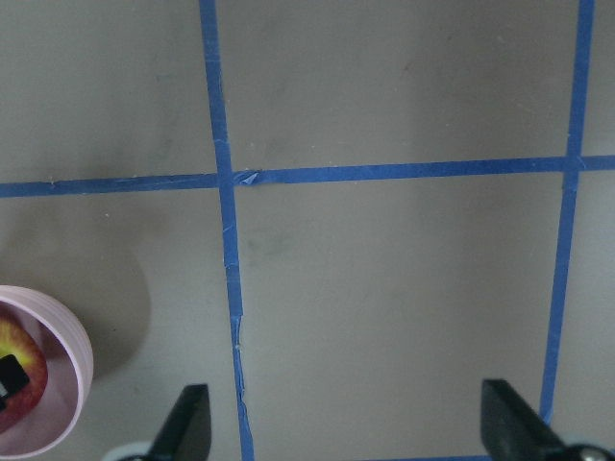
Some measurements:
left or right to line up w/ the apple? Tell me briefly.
Left for the apple.

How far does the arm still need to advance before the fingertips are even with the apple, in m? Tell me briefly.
I'd say 0.114 metres.

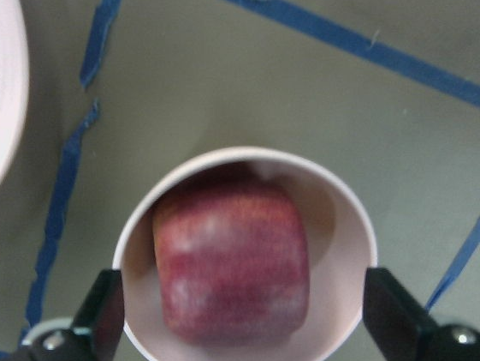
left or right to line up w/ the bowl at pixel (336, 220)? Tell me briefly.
Right for the bowl at pixel (336, 220).

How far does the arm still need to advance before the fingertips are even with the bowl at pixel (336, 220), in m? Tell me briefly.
I'd say 0.039 metres.

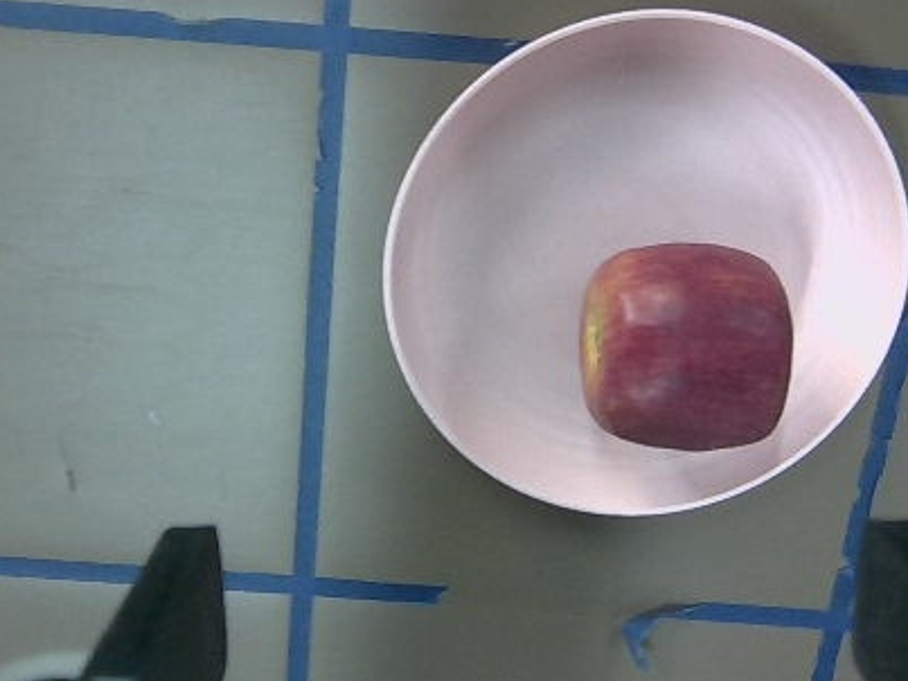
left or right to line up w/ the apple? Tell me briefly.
Right for the apple.

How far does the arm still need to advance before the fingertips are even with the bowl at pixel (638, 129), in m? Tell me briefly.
I'd say 0.258 metres.

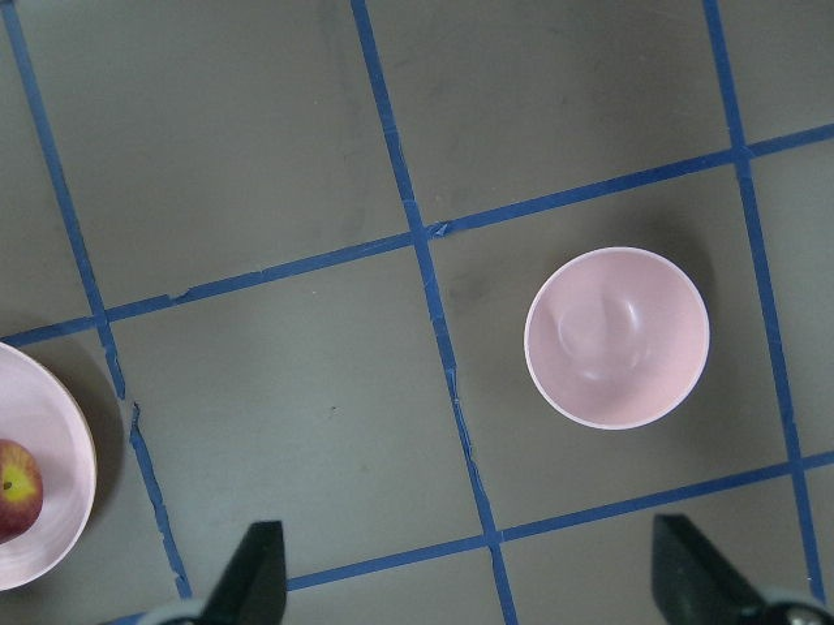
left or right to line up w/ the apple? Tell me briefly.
Left for the apple.

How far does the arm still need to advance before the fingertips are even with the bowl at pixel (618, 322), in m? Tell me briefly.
I'd say 0.281 metres.

